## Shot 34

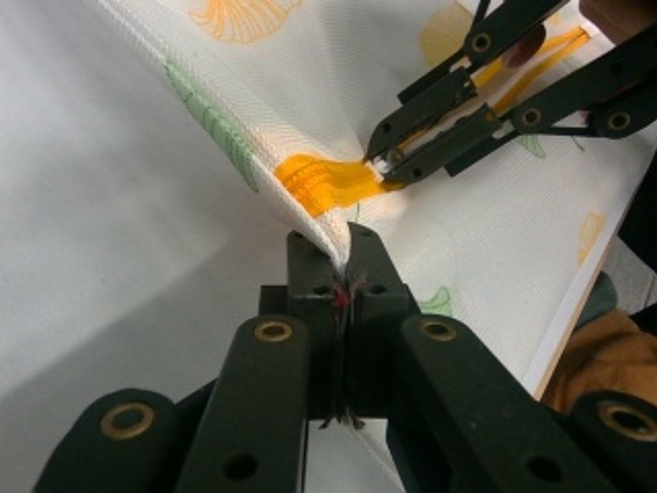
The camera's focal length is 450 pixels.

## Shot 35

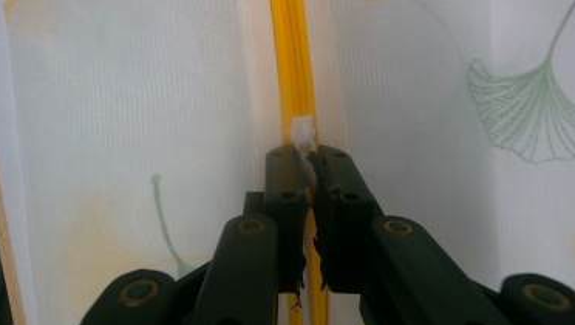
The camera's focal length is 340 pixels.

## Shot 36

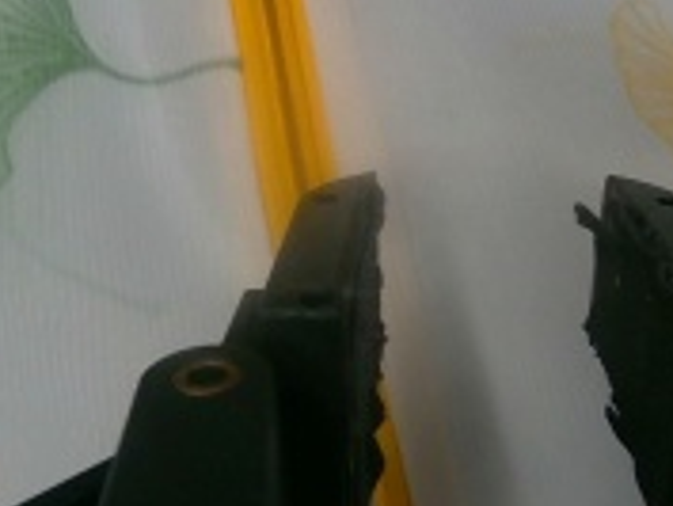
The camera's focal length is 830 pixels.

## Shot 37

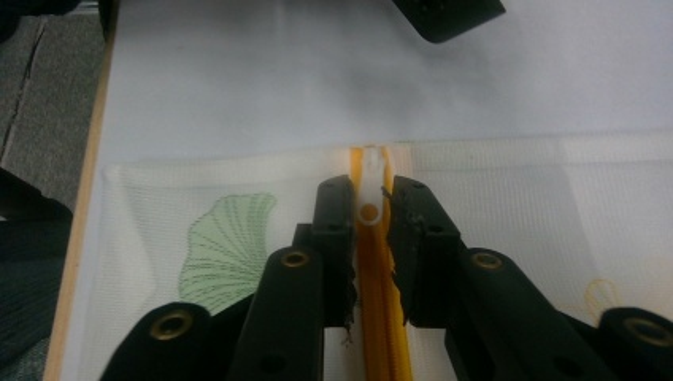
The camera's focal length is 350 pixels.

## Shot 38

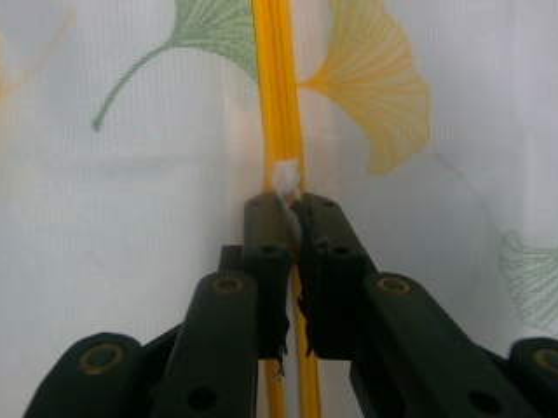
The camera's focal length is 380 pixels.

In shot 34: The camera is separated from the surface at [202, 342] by 11.6 cm.
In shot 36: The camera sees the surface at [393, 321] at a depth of 14.1 cm.
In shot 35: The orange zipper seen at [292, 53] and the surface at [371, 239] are 5.9 cm apart.
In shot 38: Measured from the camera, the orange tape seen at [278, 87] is 11.0 cm away.
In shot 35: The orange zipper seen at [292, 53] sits 10.1 cm from the camera.
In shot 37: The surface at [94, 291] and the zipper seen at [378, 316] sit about 9.4 cm from each other.
